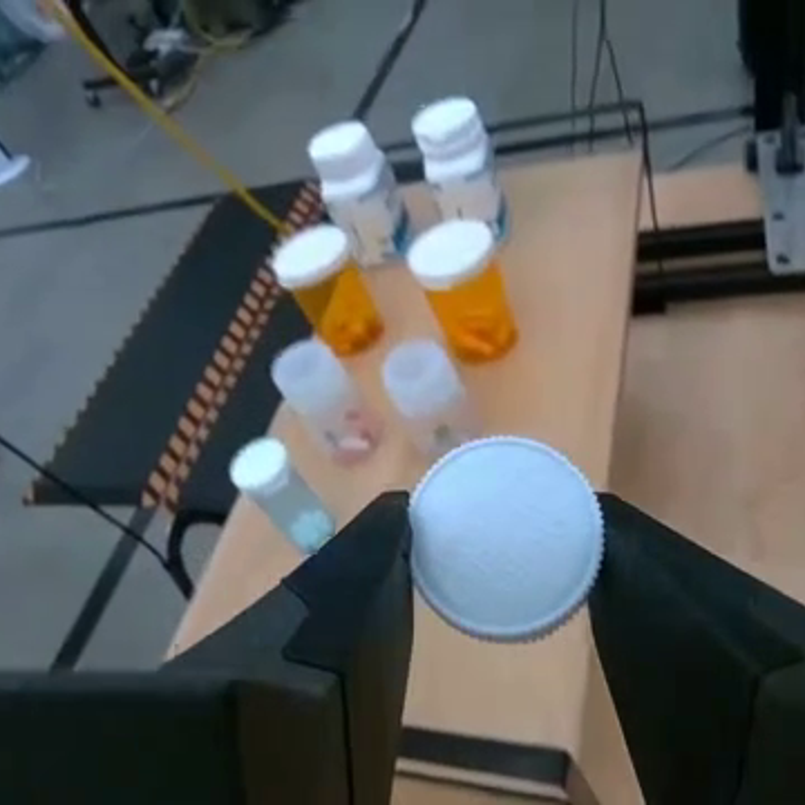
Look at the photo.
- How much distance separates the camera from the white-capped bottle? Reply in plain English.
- By my estimate, the white-capped bottle is 9.1 centimetres from the camera.
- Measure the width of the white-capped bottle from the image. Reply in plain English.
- For the white-capped bottle, the width is 2.4 centimetres.
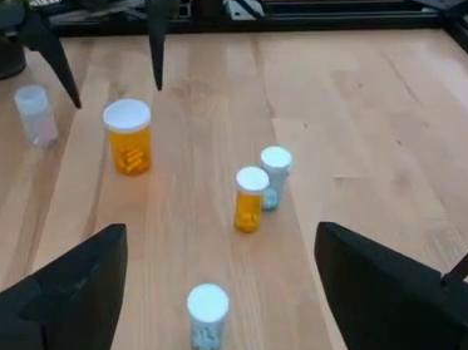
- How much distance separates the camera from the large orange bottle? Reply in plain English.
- By my estimate, the large orange bottle is 37.8 centimetres from the camera.
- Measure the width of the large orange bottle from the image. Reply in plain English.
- For the large orange bottle, the width is 4.0 centimetres.
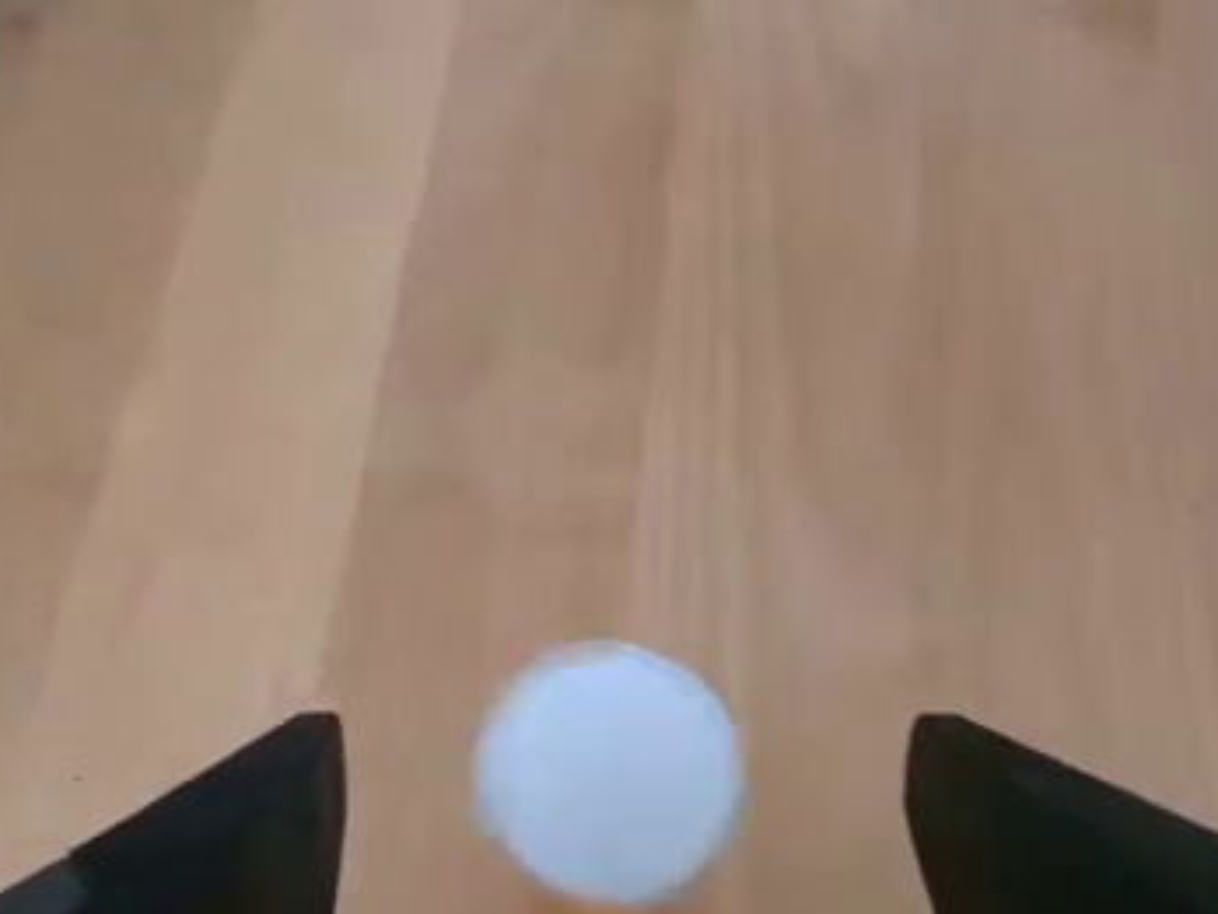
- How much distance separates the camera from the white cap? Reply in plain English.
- By my estimate, the white cap is 11.1 centimetres from the camera.
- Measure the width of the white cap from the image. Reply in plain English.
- For the white cap, the width is 2.6 centimetres.
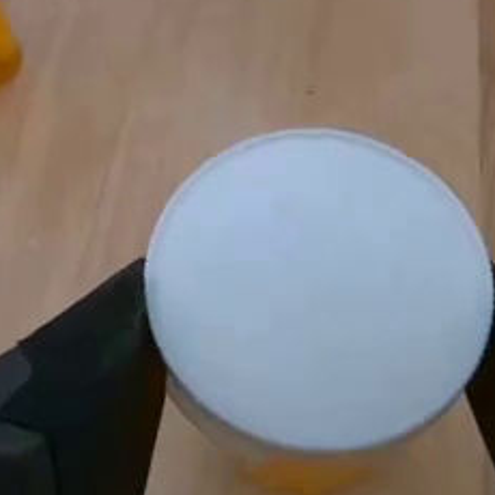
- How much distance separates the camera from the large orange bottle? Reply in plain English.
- By my estimate, the large orange bottle is 8.6 centimetres from the camera.
